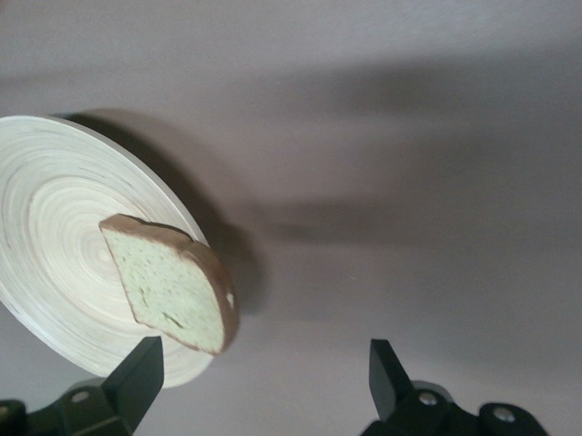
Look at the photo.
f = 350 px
The forward distance from the fingertips along the gripper's pointing direction to the plate at (55, 235) is 21.7 cm.
The forward distance from the fingertips along the gripper's pointing direction to the bread at (173, 286) is 13.0 cm.
With respect to the gripper tips, the lateral displacement of the plate at (55, 235) is 24.2 cm to the left.
